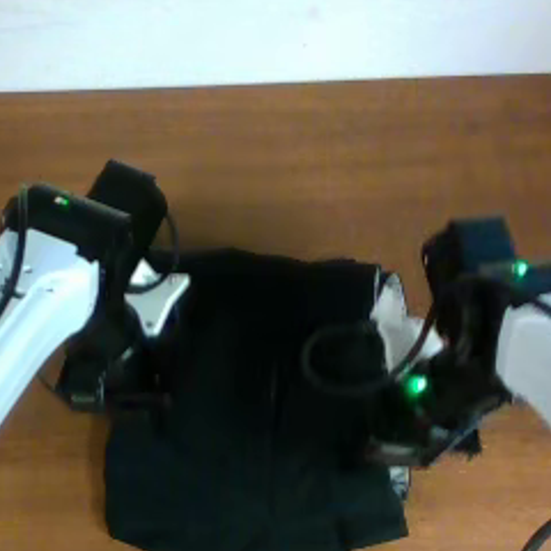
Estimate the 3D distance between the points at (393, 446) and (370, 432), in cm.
2.1
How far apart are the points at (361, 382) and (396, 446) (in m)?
0.055
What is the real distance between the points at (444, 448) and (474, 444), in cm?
3.1
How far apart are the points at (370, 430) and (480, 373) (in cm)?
9.7
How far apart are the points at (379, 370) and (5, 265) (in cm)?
32.8
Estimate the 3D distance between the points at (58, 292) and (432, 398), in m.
0.303
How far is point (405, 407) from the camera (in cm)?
78.3
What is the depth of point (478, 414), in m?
0.759
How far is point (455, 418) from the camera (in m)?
0.757
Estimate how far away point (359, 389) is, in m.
0.800
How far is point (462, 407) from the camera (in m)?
0.748
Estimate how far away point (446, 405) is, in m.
0.751
